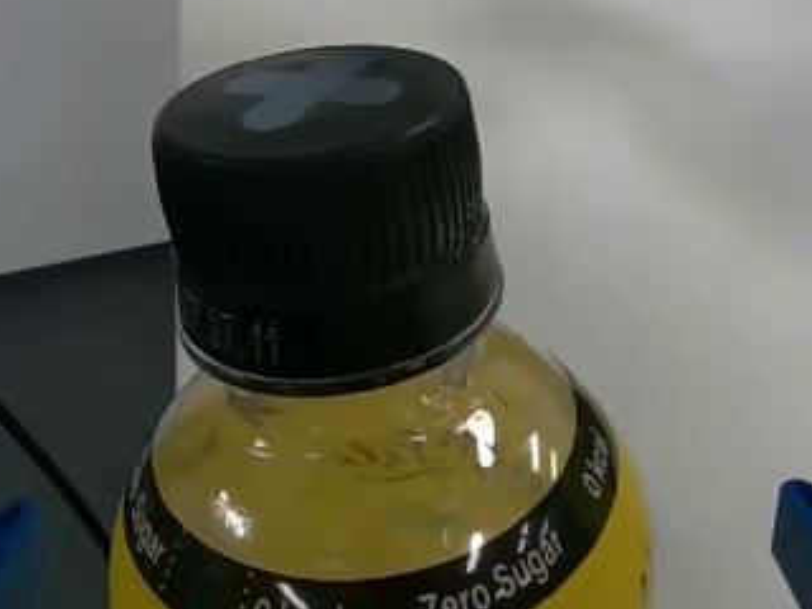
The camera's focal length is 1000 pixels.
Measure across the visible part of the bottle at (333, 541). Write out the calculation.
Actual span ≈ 5.7 cm
Edge pixels: (115, 541), (648, 541)
Span in pixels = 648 - 115 = 533 px
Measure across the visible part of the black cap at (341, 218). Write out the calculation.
Actual span ≈ 2.8 cm
Edge pixels: (172, 245), (481, 196)
Span in pixels = √((481 - 172)² + (245 - 196)²) = 313 px
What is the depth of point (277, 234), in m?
0.082
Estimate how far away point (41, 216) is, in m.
1.871
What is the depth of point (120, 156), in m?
1.866
